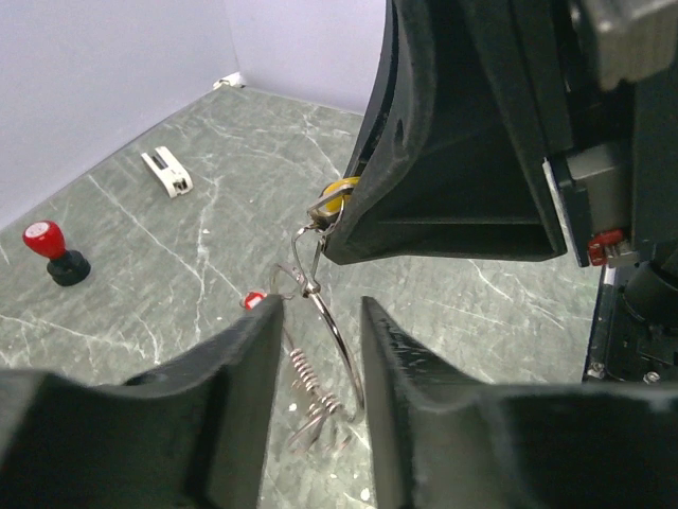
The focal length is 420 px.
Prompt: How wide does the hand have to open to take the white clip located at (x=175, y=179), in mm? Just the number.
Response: 39

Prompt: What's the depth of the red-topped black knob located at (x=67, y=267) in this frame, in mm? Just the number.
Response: 474

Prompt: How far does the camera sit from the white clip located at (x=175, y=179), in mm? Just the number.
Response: 570

